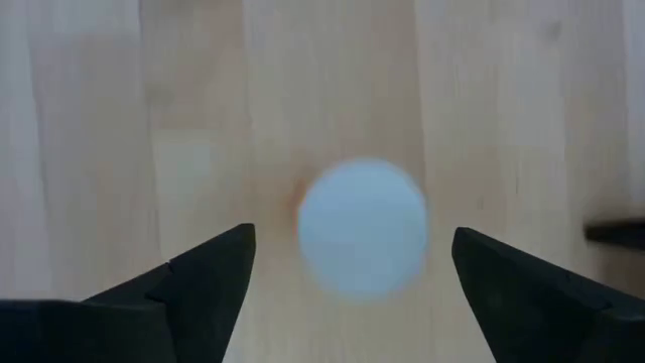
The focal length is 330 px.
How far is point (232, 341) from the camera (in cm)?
16.4
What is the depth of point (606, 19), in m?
0.203
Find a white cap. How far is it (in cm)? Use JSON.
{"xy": [363, 227], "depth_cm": 10.7}
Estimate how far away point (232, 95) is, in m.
0.163
